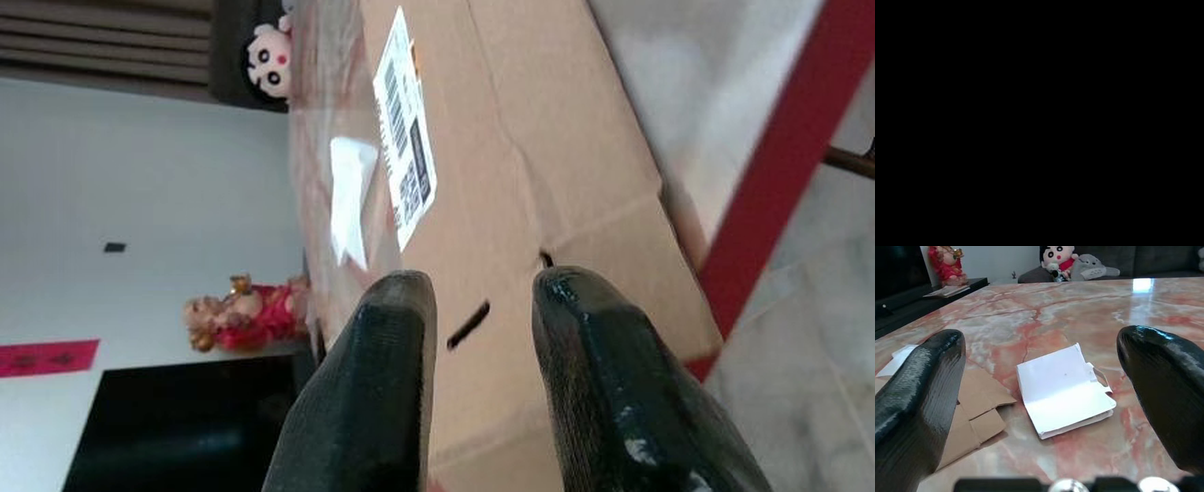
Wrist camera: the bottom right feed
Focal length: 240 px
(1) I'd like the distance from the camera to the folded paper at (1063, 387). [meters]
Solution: 0.278m
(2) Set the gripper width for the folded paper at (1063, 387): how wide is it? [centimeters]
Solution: 9.3cm
